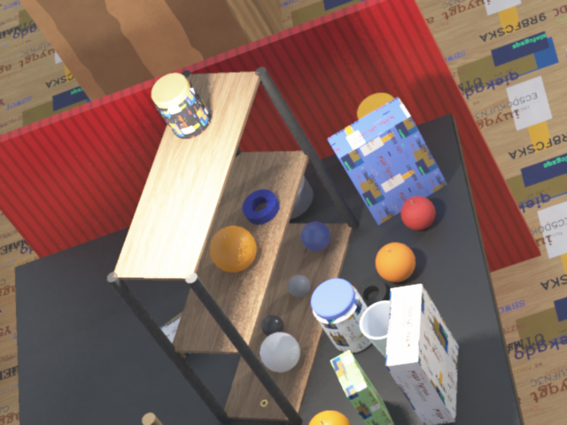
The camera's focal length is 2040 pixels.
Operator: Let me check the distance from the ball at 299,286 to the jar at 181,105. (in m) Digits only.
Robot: 0.52
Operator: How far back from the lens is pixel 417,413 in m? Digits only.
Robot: 3.55
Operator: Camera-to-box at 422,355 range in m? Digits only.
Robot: 3.45
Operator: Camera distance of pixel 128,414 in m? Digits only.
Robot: 3.86
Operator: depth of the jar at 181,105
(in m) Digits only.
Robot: 3.47
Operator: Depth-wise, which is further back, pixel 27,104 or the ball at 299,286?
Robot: pixel 27,104
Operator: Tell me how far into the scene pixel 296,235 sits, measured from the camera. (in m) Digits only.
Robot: 3.95
